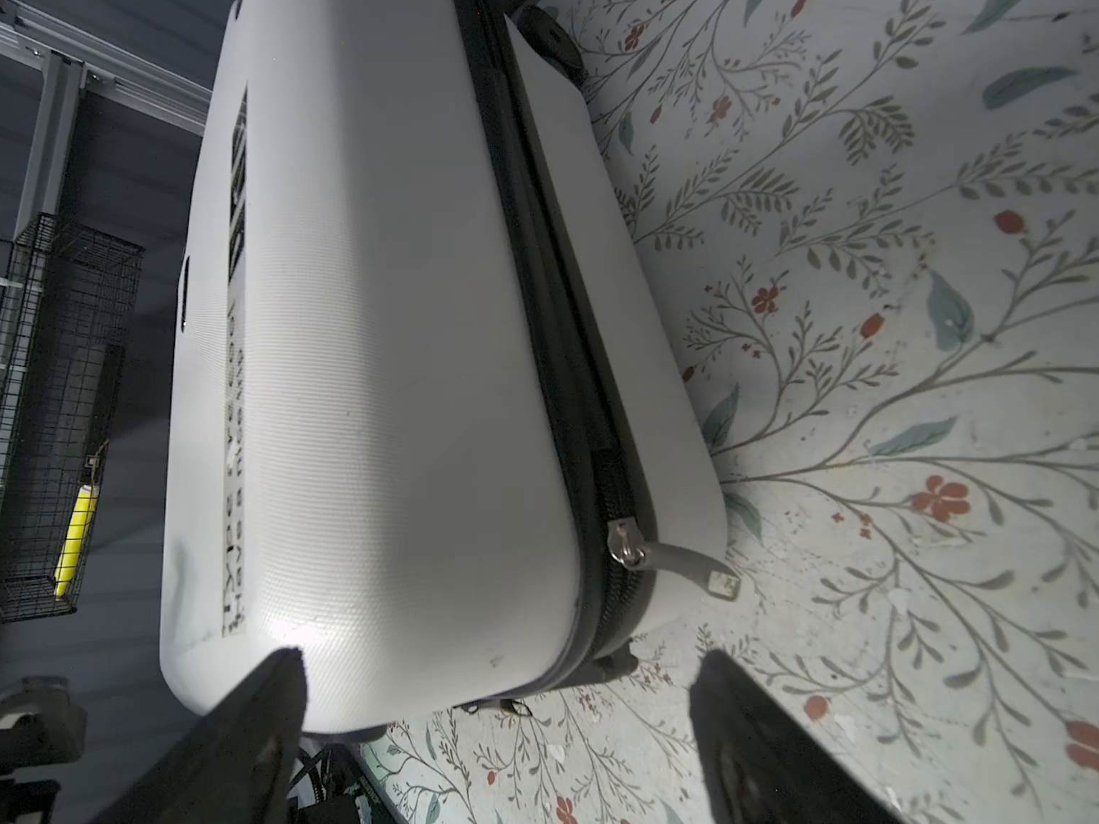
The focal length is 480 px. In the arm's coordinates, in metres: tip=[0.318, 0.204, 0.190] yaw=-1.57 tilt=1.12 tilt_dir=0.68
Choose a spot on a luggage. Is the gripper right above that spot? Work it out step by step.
Luggage: pixel (435, 435)
Spot straight below the gripper: (836, 615)
Error right in the image ≈ -0.036 m
Error up in the image ≈ 0.053 m
Image right, in the arm's axes = (cos(yaw), sin(yaw)) = (cos(-1.57), sin(-1.57)) = (0.001, -1.000)
Image up, in the arm's axes = (-sin(yaw), cos(yaw)) = (1.000, 0.001)
Move = error right × image right + error up × image up = -0.036 × (0.001, -1.000) + 0.053 × (1.000, 0.001) = (0.053, 0.036) m
New position = tip + move = (0.318, 0.204) + (0.053, 0.036) = (0.371, 0.240) m
Length of the move = √(0.053² + 0.036²) = 0.064 m
Lined up (within 0.02 m)? 0.064 ≥ 0.02, so no
